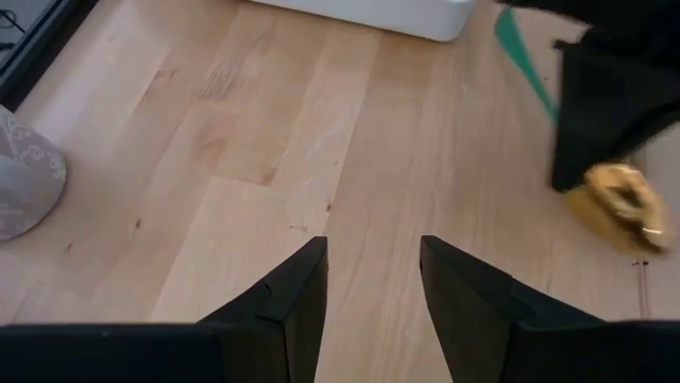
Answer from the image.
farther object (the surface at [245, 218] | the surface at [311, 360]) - The surface at [245, 218]
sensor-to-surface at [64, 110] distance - 11.6 inches
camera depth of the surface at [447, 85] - 10.4 inches
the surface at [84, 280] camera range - 9.0 inches
